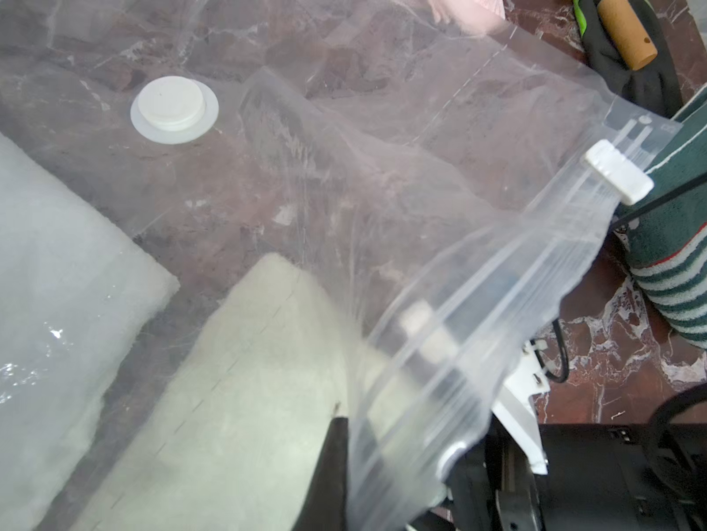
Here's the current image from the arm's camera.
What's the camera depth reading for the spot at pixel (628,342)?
Estimated at 292 mm.
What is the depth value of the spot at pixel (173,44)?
It's roughly 230 mm from the lens.
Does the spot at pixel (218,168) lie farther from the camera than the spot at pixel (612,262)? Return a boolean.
False
